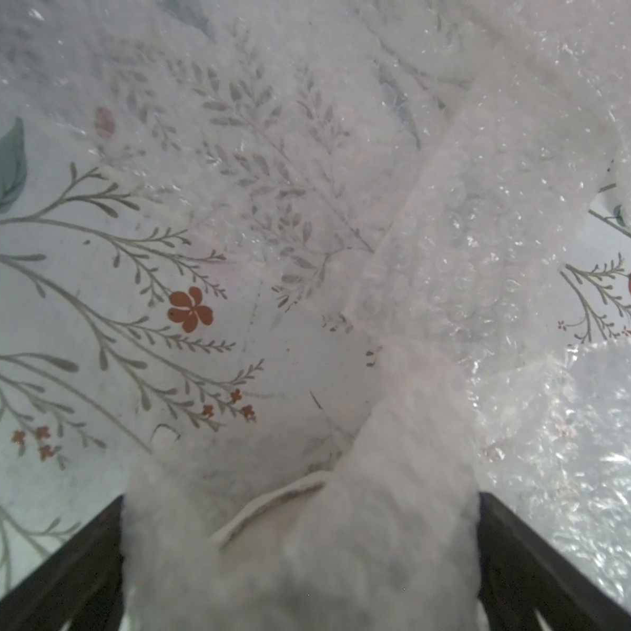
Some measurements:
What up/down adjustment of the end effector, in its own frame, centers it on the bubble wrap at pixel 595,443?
2.2 cm down
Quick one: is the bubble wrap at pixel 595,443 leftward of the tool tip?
No
